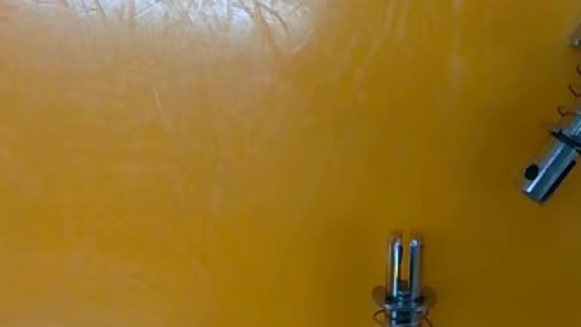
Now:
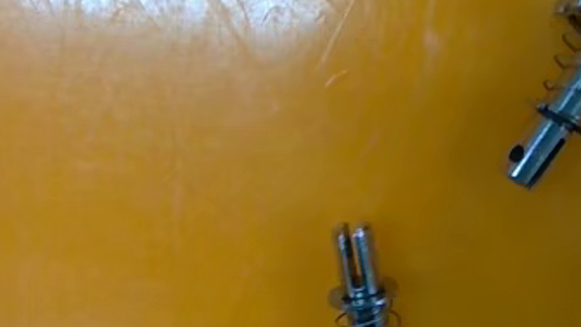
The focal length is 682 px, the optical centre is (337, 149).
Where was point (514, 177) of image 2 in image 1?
[528, 193]
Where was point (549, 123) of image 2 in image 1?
[561, 146]
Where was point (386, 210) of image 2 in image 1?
[408, 217]
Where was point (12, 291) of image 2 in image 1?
[57, 281]
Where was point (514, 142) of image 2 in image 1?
[529, 162]
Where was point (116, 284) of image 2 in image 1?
[155, 277]
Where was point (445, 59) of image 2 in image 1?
[468, 82]
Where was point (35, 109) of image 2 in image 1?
[86, 113]
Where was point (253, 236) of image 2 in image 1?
[285, 237]
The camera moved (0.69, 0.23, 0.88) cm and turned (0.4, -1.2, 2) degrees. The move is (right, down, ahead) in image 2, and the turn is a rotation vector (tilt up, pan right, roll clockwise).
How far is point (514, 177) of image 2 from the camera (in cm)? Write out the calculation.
In image 1: (528, 193)
Lens distortion: small
Without the rotation = (528, 193) rotated by (-0.4, 1.2, -2) degrees = (545, 191)
Parallax in x = 545 - 514 = 31 px
Pixels from centre = 545 - 337 = 208 px
Depth = (focal length × move right - pixels from centre × move ahead) / parallax = (682 × 0.69 - 208 × 0.88) / 31 = (470.58 - 183.04) / 31 = 287.54 / 31 = 9.3 cm
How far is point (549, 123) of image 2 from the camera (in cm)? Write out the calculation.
In image 1: (561, 146)
Lens distortion: small
Without the rotation = (561, 146) rotated by (-0.4, 1.2, -2) degrees = (577, 143)
Parallax in x = 577 - 549 = 28 px
Pixels from centre = 577 - 337 = 240 px
Depth = (focal length × move right - pixels from centre × move ahead) / parallax = (682 × 0.69 - 240 × 0.88) / 28 = (470.58 - 211.2) / 28 = 259.38 / 28 = 9.3 cm
